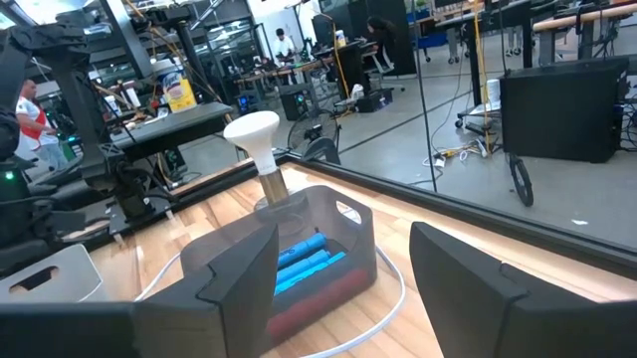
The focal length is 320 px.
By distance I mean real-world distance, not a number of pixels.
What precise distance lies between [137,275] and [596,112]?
2.283 metres

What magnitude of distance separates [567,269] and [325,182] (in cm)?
42.1

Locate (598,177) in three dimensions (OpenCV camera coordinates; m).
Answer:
(1.587, -0.022, 1.785)

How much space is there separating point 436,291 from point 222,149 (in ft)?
11.616

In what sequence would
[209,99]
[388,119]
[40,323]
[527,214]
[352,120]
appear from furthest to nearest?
[352,120] > [388,119] > [527,214] > [209,99] > [40,323]

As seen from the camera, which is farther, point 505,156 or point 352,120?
point 352,120

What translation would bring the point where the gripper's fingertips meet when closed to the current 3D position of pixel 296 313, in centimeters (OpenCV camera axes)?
(-3.0, 10.9, 20.0)

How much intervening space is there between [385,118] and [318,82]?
1.292m

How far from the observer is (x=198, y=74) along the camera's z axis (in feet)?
4.566

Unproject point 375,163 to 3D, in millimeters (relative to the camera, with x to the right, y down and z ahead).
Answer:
(526, -156, 2834)

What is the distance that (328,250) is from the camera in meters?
0.424

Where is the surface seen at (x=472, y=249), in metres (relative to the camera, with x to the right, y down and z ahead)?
(0.040, 0.018, 0.083)

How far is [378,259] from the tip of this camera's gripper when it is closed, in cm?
30.4

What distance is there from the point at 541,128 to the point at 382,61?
251.7 cm

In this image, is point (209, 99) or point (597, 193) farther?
point (597, 193)

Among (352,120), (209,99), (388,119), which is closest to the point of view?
(209,99)

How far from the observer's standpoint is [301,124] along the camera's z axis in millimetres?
3157

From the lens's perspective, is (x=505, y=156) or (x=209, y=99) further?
(x=505, y=156)

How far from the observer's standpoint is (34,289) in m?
0.456

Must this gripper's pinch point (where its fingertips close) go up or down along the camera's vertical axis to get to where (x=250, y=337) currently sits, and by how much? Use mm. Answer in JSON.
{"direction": "down", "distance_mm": 18}

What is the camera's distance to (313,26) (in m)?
4.383

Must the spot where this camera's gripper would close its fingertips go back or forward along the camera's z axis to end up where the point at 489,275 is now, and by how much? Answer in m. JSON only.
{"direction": "back", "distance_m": 0.041}

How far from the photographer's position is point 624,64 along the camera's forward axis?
1.661 meters

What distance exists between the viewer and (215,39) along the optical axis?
4.344 meters

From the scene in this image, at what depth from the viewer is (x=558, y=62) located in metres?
2.023

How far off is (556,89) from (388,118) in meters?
2.136

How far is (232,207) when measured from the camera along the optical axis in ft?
2.190
